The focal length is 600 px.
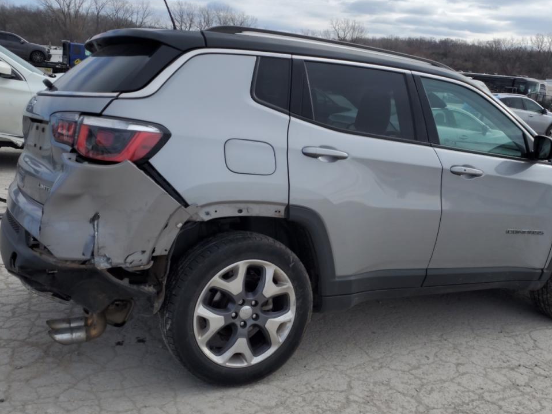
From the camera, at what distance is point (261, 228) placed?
134 inches

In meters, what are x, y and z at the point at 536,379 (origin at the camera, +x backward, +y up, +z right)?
(-3.58, -1.06, 1.60)

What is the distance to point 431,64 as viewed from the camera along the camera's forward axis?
4.07m

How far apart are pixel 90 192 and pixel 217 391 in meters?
1.28

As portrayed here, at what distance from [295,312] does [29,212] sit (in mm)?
1495

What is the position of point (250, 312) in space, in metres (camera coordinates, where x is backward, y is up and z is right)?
(-3.20, -0.57, -0.14)

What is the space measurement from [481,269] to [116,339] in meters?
2.46

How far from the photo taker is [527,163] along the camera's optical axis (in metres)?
4.04

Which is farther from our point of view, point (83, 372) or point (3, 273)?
point (3, 273)

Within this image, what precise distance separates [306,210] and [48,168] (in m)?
1.35

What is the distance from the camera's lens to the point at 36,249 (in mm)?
3064

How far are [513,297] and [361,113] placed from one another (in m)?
2.61

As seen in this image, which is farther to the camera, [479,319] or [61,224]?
[479,319]

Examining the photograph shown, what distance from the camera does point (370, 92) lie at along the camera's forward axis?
3582mm

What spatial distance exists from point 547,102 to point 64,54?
28568 millimetres

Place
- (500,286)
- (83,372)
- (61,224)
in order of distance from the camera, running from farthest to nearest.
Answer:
1. (500,286)
2. (83,372)
3. (61,224)

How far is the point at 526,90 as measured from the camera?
1538 inches

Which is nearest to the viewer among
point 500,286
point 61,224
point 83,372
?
point 61,224

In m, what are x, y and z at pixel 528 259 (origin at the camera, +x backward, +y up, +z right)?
(-4.15, -0.37, 1.80)

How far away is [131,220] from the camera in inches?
113

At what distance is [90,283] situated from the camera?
297cm

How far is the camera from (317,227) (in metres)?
3.27

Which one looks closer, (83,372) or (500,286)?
(83,372)
